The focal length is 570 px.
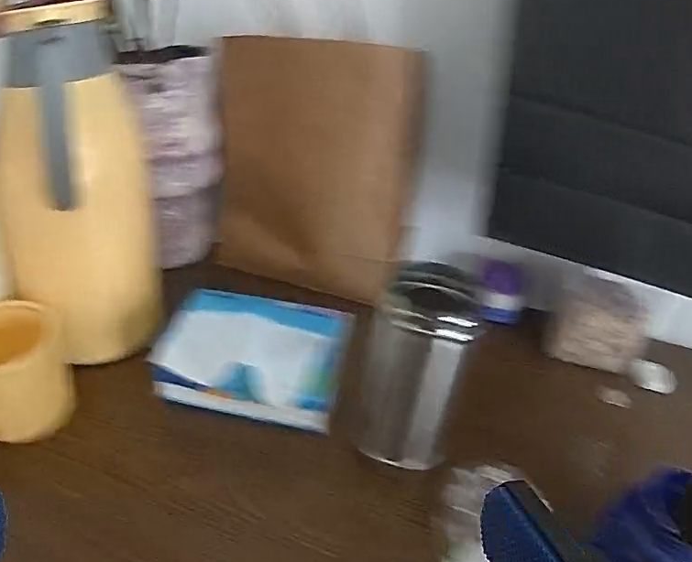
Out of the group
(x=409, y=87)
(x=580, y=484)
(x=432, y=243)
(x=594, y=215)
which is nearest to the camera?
(x=580, y=484)

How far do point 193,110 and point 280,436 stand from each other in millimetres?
332

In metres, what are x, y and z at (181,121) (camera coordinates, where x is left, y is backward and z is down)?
(0.159, -0.528, -0.161)

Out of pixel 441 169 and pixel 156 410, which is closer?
pixel 156 410

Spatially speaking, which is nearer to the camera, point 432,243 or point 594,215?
point 594,215

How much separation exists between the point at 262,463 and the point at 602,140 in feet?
1.20

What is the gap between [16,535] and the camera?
294 mm

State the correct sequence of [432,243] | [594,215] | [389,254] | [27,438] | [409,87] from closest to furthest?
[27,438]
[594,215]
[409,87]
[389,254]
[432,243]

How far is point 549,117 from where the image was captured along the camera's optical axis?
424mm

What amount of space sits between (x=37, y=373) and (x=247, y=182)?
0.32 metres

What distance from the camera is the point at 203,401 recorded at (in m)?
0.42

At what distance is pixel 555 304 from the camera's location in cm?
54.7

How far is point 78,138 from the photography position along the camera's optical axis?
36.5 centimetres

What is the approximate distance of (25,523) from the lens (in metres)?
0.30

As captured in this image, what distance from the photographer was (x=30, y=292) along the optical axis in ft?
1.36

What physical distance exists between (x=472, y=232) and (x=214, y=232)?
294 millimetres

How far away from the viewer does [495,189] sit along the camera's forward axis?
465mm

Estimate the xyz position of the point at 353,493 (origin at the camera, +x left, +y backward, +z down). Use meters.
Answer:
(-0.009, -0.375, 0.147)

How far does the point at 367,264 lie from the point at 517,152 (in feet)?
0.66

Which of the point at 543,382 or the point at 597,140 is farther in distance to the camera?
the point at 543,382

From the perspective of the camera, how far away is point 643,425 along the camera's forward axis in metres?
0.47

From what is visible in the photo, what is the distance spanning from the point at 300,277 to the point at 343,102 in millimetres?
192

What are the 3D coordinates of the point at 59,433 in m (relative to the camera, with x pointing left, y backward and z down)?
(0.216, -0.379, 0.116)
